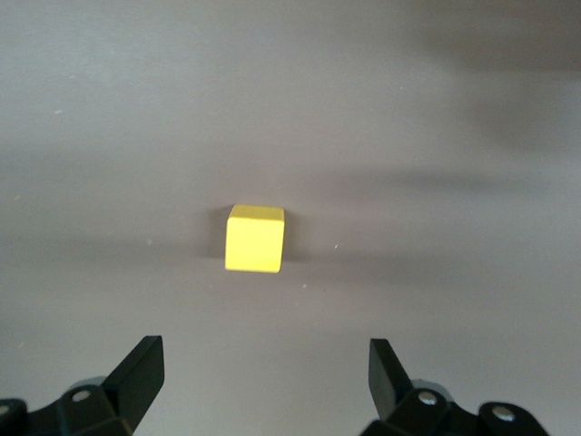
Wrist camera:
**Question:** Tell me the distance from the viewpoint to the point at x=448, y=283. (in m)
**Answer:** 0.389 metres

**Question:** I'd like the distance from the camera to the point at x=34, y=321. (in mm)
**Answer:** 377 millimetres

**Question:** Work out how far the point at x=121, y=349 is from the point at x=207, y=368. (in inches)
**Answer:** 3.9 inches

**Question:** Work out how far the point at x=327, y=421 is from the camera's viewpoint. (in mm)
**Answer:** 437 millimetres

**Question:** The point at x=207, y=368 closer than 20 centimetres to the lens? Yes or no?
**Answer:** no

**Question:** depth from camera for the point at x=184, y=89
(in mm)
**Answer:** 317 millimetres

